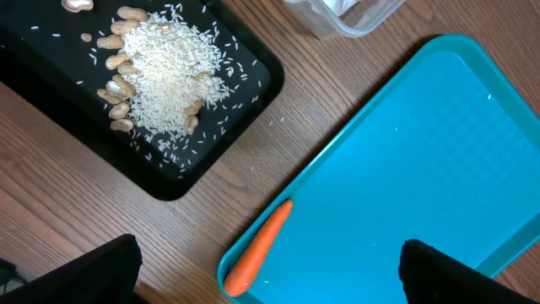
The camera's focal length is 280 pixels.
<question>Where is the carrot at pixel 242,274 left-right relative to the gripper fingers, and how far?</question>
<answer>Left: 3.3 cm</answer>
<question>Where is the teal tray at pixel 424,173 left-right relative to the gripper fingers, and how far?</question>
<answer>Right: 19.3 cm</answer>
<question>How much approach distance remains between the fingertips and the carrot at pixel 242,274?</question>
<answer>15.5 cm</answer>
<question>What's the image-vertical offset of the carrot at pixel 242,274 from the gripper's line in the wrist camera?</question>
<answer>Down: 19.9 cm</answer>
